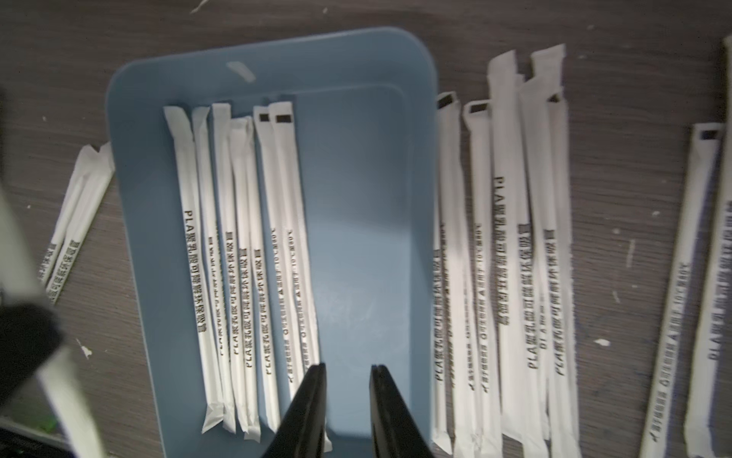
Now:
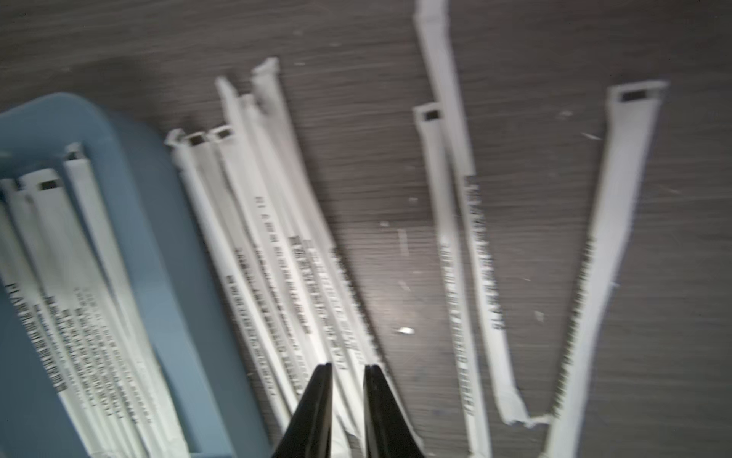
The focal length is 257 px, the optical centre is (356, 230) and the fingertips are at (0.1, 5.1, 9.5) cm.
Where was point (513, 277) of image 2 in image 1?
out of view
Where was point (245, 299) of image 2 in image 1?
[449, 276]
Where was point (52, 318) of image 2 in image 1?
[221, 255]
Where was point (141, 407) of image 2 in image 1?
[303, 366]
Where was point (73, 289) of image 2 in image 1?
[272, 230]
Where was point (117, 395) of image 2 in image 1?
[272, 348]
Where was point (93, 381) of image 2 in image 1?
[245, 328]
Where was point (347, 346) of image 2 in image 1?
[543, 346]
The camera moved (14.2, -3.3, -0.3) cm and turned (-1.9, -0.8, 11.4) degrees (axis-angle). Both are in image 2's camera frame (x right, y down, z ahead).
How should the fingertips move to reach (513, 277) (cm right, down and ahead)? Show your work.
Match in image 1: out of view, so can't triangulate
Estimated depth ≈ 15.4 cm
Right of the camera ≈ 9.5 cm
Down from the camera ≈ 2.6 cm
Offset = (right, down, depth) - fingertips = (9.5, 2.6, 15.4) - (0.1, 5.1, 9.5) = (9.4, -2.5, 5.9) cm
Between the fingers? no
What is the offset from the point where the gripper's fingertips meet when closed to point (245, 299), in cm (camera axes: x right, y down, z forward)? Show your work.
Match in image 1: (449, 276)
Lens distortion: small
Without the rotation = (449, 276) rotated by (1.9, 0.8, -11.4) degrees = (459, 248)
Disparity in x = 459 - 245 = 214 px
Pixels from centre = 459 - 356 = 103 px
Depth = (focal length × move right - pixels from centre × move ahead) / disparity = (257 × 14.2 - 103 × (-0.3)) / 214 = (3649.4 - (-30.9)) / 214 = 3680.3 / 214 = 17.2 cm
Right of the camera ≈ -7.4 cm
Down from the camera ≈ 4.3 cm
Offset = (right, down, depth) - fingertips = (-7.4, 4.3, 17.2) - (0.1, 5.1, 9.5) = (-7.5, -0.8, 7.7) cm
Between the fingers? no
